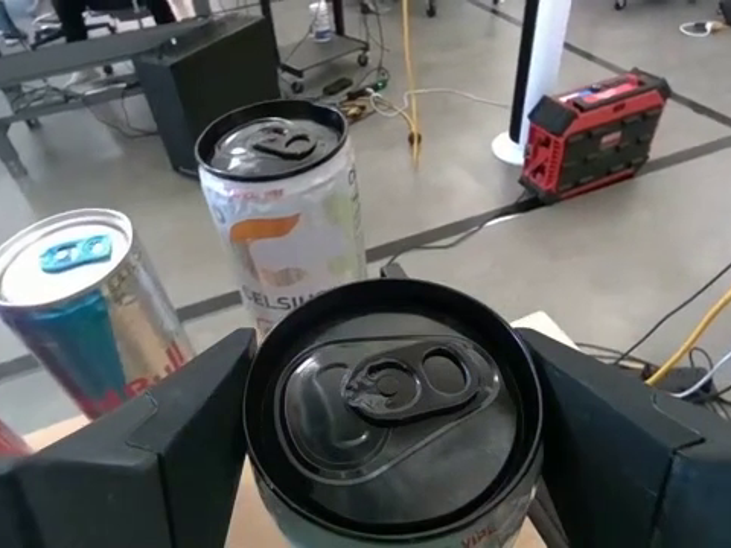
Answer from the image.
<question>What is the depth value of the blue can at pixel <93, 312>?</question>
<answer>Its depth is about 162 mm.</answer>
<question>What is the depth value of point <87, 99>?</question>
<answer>Its depth is about 2435 mm.</answer>
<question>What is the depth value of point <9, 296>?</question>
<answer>Its depth is about 159 mm.</answer>
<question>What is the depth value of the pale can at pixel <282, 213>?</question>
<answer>Its depth is about 166 mm.</answer>
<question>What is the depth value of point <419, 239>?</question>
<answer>Its depth is about 1842 mm.</answer>
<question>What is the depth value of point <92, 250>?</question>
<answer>Its depth is about 171 mm.</answer>
